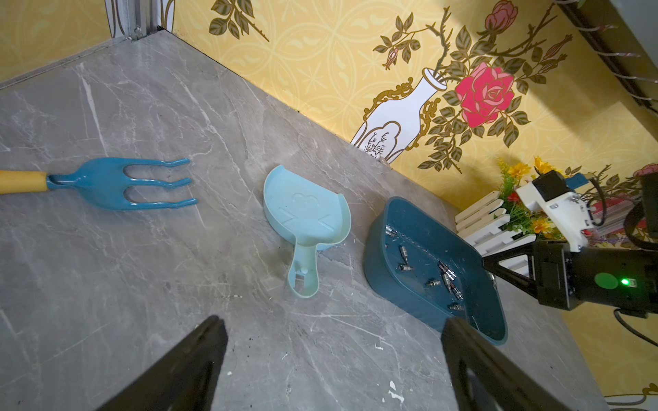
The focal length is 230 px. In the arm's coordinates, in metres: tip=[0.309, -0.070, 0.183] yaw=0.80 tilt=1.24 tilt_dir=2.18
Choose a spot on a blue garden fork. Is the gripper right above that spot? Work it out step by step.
Blue garden fork: pixel (101, 182)
Going straight down, the gripper lands at: (235, 377)
Gap right in the picture ≈ -0.175 m
Gap up in the picture ≈ 0.142 m
Picture right, in the arm's axes = (cos(yaw), sin(yaw)) = (cos(0.80), sin(0.80)) = (0.697, 0.717)
Picture up, in the arm's axes = (-sin(yaw), cos(yaw)) = (-0.717, 0.697)
Move = gap right * picture right + gap up * picture up = -0.175 * (0.697, 0.717) + 0.142 * (-0.717, 0.697) = (-0.224, -0.027) m
Target = tip + move = (0.309, -0.070) + (-0.224, -0.027) = (0.085, -0.097) m
Distance to move = sqrt((-0.224)^2 + (-0.027)^2) = 0.226 m
Lined up (within 0.02 m)? 0.226 >= 0.02, so no
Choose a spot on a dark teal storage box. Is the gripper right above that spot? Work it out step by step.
Dark teal storage box: pixel (433, 244)
Going straight down, the gripper lands at: (235, 377)
Gap right in the picture ≈ 0.316 m
Gap up in the picture ≈ 0.212 m
Picture right, in the arm's axes = (cos(yaw), sin(yaw)) = (cos(0.80), sin(0.80)) = (0.697, 0.717)
Picture up, in the arm's axes = (-sin(yaw), cos(yaw)) = (-0.717, 0.697)
Move = gap right * picture right + gap up * picture up = 0.316 * (0.697, 0.717) + 0.212 * (-0.717, 0.697) = (0.068, 0.374) m
Target = tip + move = (0.309, -0.070) + (0.068, 0.374) = (0.377, 0.304) m
Distance to move = sqrt(0.068^2 + 0.374^2) = 0.380 m
Lined up (within 0.02 m)? 0.380 >= 0.02, so no
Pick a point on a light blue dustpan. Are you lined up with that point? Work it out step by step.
Light blue dustpan: pixel (307, 213)
Going straight down, the gripper lands at: (235, 377)
Gap right in the picture ≈ 0.057 m
Gap up in the picture ≈ 0.203 m
Picture right, in the arm's axes = (cos(yaw), sin(yaw)) = (cos(0.80), sin(0.80)) = (0.697, 0.717)
Picture up, in the arm's axes = (-sin(yaw), cos(yaw)) = (-0.717, 0.697)
Move = gap right * picture right + gap up * picture up = 0.057 * (0.697, 0.717) + 0.203 * (-0.717, 0.697) = (-0.106, 0.182) m
Target = tip + move = (0.309, -0.070) + (-0.106, 0.182) = (0.203, 0.112) m
Distance to move = sqrt((-0.106)^2 + 0.182^2) = 0.211 m
Lined up (within 0.02 m)? 0.211 >= 0.02, so no
